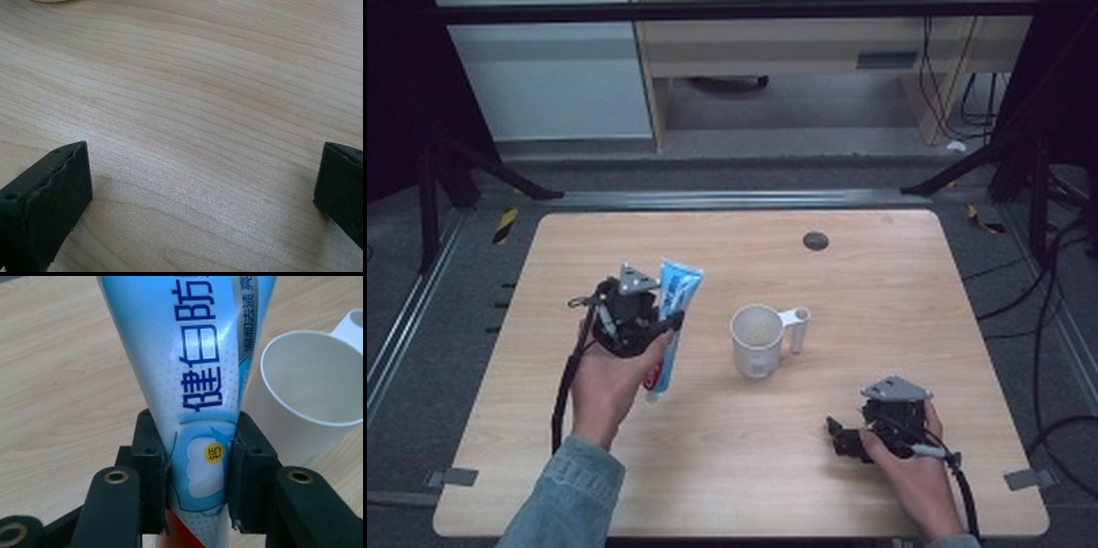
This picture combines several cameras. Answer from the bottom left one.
**How much farther off is the spot at 344,485 than the spot at 117,285, in millimetres?**
181

**i need the depth for the tube at 193,367
I need it in millimetres.**
80

**Tell me the distance from the viewpoint to the spot at 171,397. I need it in millimetres.**
82

**Is it the case that the spot at 148,500 lies farther from the camera than the spot at 114,458? (Y/N)**
N

**Can you tell how much farther the camera is from the spot at 2,399 than from the spot at 292,424, in millimetres?**
90

**Using depth, how far is the spot at 114,458 from the tube at 193,367, in millimetres?**
189

